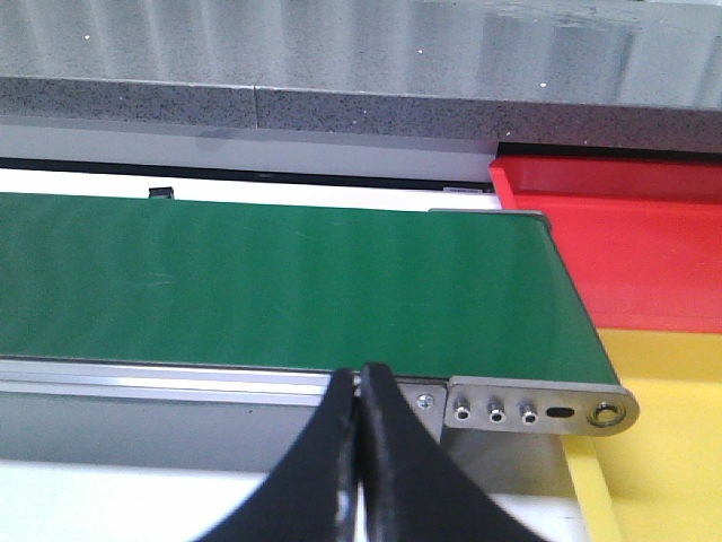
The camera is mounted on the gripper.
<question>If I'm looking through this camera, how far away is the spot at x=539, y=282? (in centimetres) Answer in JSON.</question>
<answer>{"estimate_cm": 30.1}</answer>
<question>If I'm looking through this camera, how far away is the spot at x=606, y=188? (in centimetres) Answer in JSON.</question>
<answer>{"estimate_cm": 52.7}</answer>
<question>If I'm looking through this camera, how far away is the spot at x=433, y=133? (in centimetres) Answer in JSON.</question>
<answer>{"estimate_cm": 50.1}</answer>
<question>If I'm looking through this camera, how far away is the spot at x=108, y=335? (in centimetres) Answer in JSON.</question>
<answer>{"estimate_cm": 25.9}</answer>
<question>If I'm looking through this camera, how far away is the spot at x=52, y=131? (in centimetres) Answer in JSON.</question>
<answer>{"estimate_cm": 54.8}</answer>
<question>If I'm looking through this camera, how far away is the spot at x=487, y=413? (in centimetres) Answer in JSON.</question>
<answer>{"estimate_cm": 24.1}</answer>
